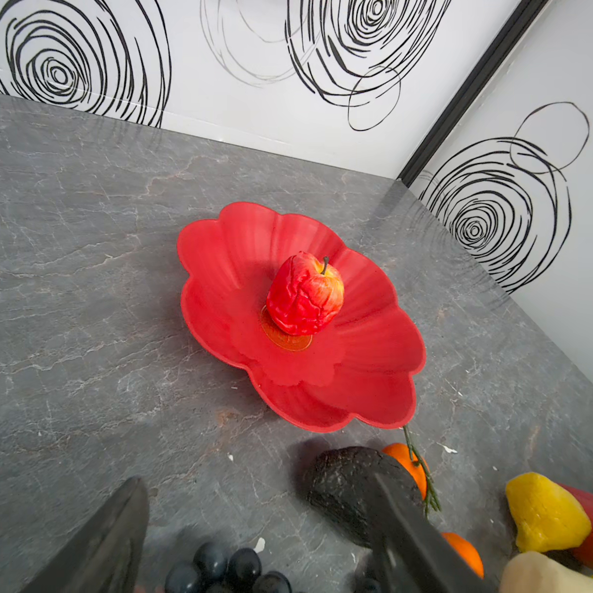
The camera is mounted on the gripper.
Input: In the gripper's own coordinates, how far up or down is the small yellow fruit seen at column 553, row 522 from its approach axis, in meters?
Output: down 0.19 m
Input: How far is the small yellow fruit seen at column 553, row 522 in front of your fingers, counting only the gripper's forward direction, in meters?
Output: ~0.10 m
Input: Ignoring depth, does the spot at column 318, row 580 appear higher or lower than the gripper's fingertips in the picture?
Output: lower
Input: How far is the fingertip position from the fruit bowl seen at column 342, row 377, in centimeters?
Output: ~25 cm
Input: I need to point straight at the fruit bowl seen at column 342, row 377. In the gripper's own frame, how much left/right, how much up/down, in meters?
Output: right 0.09 m; down 0.12 m
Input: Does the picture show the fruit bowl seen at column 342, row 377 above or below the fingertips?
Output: above
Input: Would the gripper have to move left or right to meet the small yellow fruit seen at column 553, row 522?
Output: right
